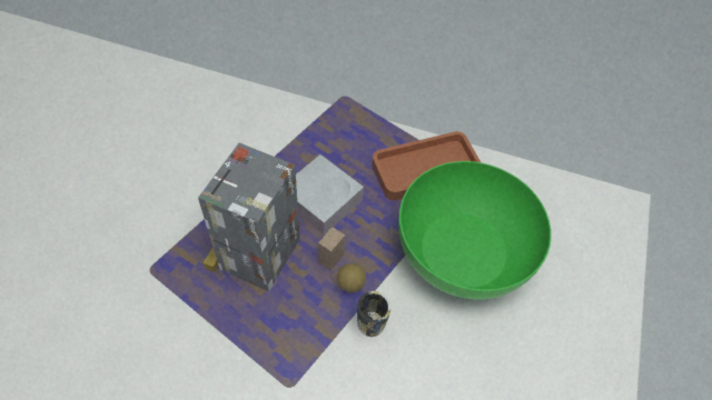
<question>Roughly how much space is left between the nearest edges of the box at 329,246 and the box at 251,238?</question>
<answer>4.1 cm</answer>
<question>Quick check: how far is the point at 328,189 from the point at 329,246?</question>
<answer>12.0 cm</answer>
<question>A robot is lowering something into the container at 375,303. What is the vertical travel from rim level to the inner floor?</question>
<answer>5.3 cm</answer>
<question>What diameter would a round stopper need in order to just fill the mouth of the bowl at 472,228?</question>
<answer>19.8 cm</answer>
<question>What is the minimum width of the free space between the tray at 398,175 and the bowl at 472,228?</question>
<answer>2.5 cm</answer>
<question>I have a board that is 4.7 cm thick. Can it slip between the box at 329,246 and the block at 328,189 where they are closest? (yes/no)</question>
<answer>No</answer>
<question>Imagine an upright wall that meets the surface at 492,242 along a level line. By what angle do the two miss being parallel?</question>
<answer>90 degrees</answer>
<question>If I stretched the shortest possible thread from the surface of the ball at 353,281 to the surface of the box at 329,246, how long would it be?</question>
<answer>1.5 cm</answer>
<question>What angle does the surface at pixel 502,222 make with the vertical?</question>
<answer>49 degrees</answer>
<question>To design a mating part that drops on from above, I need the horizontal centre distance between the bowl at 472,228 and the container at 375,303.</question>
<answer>17.6 cm</answer>
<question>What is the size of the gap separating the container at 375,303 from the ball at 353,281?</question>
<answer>2.3 cm</answer>
